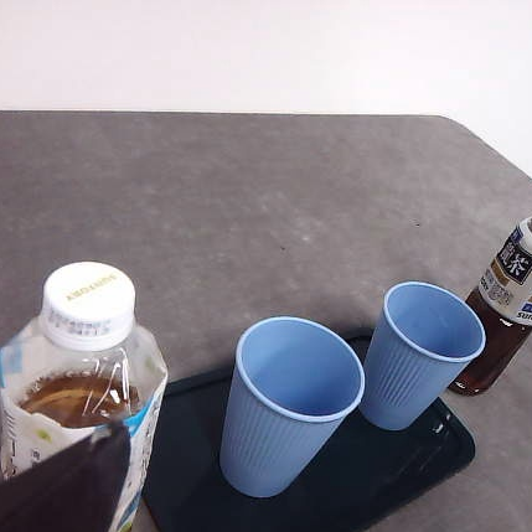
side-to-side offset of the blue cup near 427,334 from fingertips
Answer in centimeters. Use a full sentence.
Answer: Lining my fingers up with the blue cup near 427,334 takes a sideways move of 7.3 centimeters right.
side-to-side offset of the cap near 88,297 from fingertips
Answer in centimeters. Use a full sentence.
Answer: Lining my fingers up with the cap near 88,297 takes a sideways move of 8.9 centimeters left.
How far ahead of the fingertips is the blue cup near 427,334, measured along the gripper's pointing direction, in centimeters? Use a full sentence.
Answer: In the pointing direction, the distance still to close between the jaws and the blue cup near 427,334 is 33.0 centimeters.
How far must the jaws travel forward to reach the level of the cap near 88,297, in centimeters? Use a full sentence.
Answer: The approach-axis offset between the TCP and the cap near 88,297 is 8.0 centimeters.
